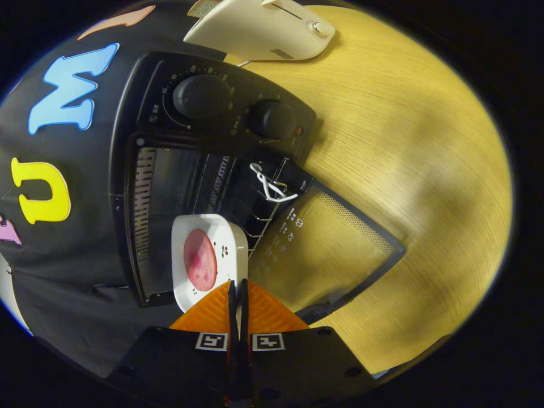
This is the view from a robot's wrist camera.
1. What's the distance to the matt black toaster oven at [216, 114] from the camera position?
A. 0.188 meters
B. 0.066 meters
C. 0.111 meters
C.
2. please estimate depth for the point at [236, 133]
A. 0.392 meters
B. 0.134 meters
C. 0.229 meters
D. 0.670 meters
B.
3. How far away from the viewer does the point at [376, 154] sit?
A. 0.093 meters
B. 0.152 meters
B.
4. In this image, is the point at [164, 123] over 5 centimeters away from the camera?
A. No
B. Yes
B.
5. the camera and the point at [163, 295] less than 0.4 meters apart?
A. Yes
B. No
A.
